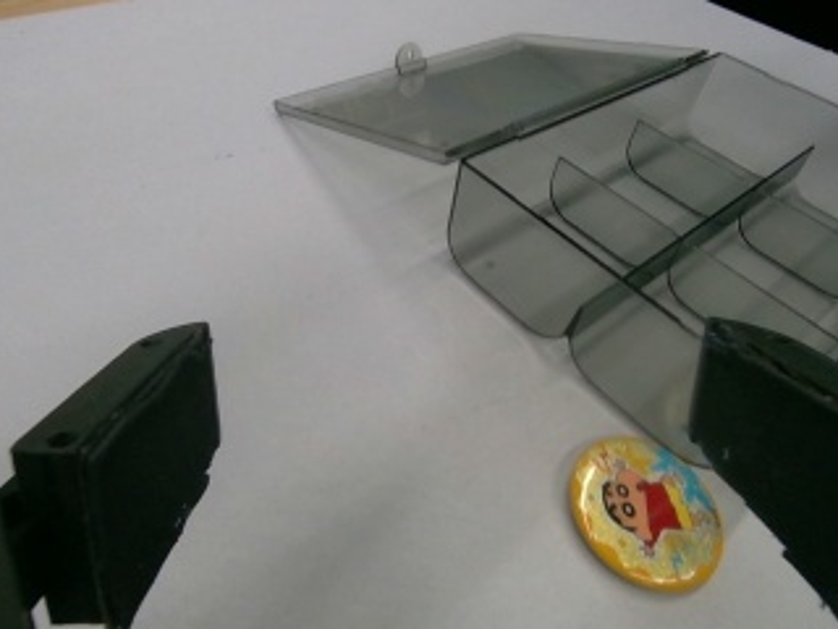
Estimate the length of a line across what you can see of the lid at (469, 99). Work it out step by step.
Physical size ~ 16.1 cm
Opposite edges: (284, 114), (634, 87)
Apparent size = sqrt((634 - 284)**2 + (114 - 87)**2) = 351 px
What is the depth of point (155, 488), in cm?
7.3
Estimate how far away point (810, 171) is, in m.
0.269
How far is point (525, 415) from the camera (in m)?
0.180
